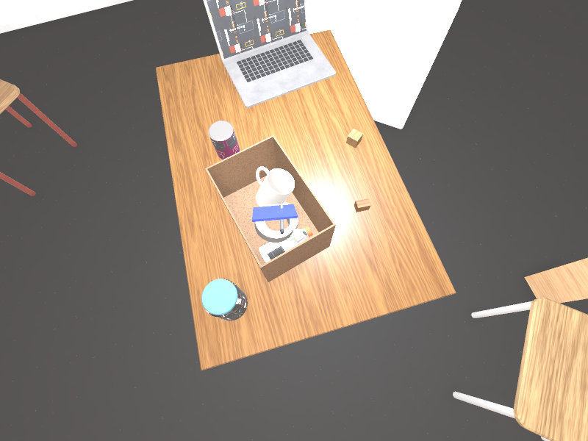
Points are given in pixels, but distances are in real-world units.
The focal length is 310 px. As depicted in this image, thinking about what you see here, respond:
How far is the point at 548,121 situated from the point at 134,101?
2712 millimetres

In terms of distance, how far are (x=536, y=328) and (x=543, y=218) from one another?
36.42 inches

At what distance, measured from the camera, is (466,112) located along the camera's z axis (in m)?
1.990

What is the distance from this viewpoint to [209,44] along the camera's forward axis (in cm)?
227.6

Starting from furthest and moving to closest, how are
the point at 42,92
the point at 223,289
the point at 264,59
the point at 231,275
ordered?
the point at 42,92 → the point at 264,59 → the point at 231,275 → the point at 223,289

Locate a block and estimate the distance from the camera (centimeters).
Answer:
[362,205], 88.7 centimeters

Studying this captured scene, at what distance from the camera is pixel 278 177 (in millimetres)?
851

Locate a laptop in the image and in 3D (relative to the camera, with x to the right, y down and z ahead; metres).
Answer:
(267, 47), at (-0.102, -0.656, 1.165)

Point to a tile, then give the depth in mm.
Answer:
[274,213], 746 mm

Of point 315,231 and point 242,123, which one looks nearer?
point 315,231

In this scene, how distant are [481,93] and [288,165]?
6.219ft

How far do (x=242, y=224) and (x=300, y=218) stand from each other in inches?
6.67

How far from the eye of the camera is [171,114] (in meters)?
1.068

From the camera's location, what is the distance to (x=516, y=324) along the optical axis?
4.919 feet

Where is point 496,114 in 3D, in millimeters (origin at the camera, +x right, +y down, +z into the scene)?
(1305, -685, 1980)

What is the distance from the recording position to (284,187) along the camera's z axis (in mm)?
868

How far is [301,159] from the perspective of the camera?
3.240 ft

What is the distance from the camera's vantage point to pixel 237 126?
1.043 m

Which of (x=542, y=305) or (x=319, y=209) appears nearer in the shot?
(x=319, y=209)

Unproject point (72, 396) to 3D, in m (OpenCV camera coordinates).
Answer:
(-1.026, 0.815, 1.422)

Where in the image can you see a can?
[223, 139]
